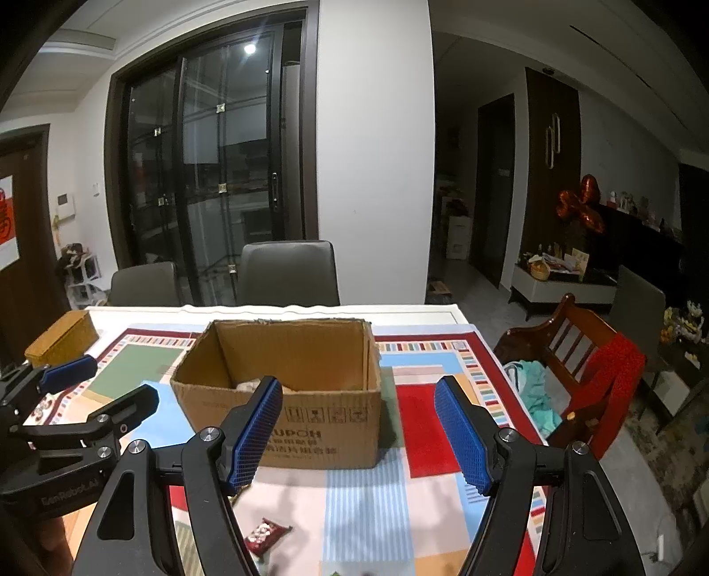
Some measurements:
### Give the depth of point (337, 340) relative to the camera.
Somewhere near 38.5cm.

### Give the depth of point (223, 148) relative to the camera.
Somewhere near 124.9cm.

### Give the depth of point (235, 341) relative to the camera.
Somewhere near 37.9cm.

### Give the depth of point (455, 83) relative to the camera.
Somewhere near 239.3cm.

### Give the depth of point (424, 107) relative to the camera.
Somewhere near 107.7cm.

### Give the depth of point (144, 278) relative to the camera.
Somewhere near 79.2cm.

